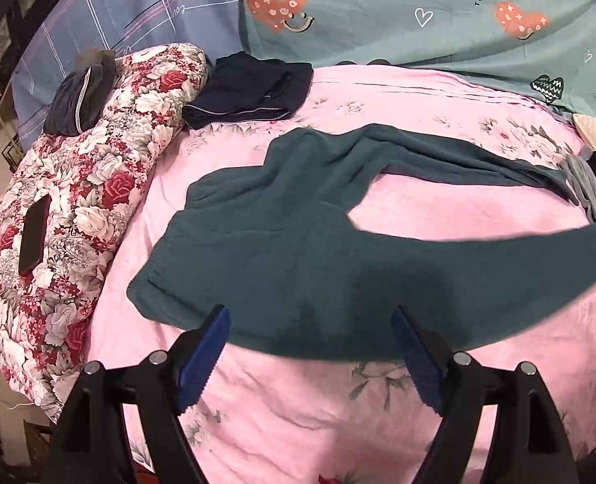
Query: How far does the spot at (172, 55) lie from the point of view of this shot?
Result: 42 cm
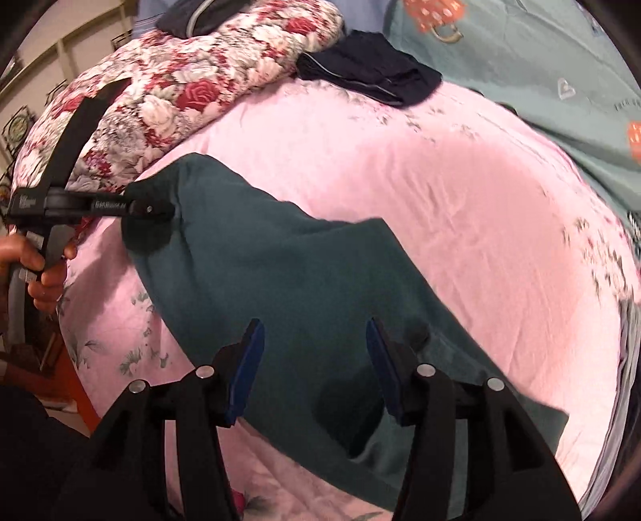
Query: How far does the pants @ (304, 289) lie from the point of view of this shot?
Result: 20 cm
